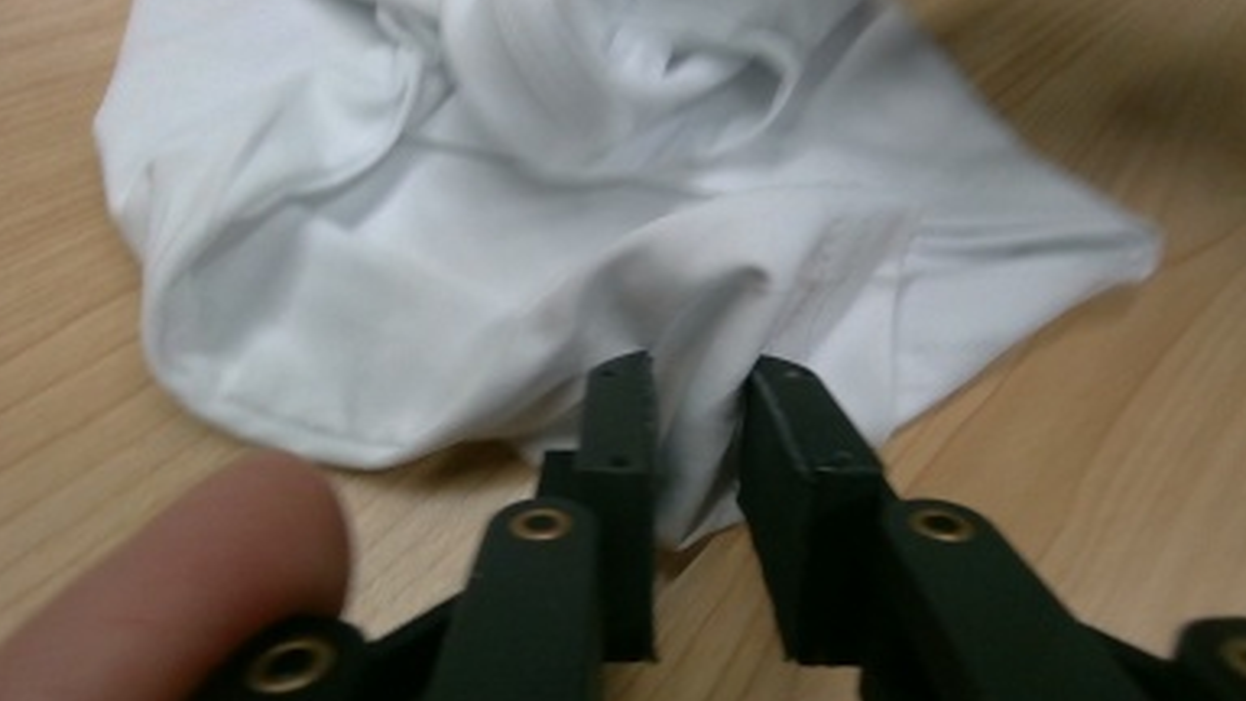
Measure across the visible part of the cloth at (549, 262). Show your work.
Actual size ≈ 18.2 cm
Opposite edges: (137, 262), (1156, 262)
Size in the image = 1156 - 137 = 1019 px
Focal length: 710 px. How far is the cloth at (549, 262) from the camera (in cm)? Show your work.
Distance = focal length * actual size / size in the image = 710 * 18.2 / 1019 = 12.7 cm
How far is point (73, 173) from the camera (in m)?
0.132
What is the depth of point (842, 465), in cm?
7.2
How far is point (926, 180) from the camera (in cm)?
14.6
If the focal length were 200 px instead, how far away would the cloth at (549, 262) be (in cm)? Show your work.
Distance = focal length * actual size / size in the image = 200 * 18.2 / 1019 = 3.6 cm
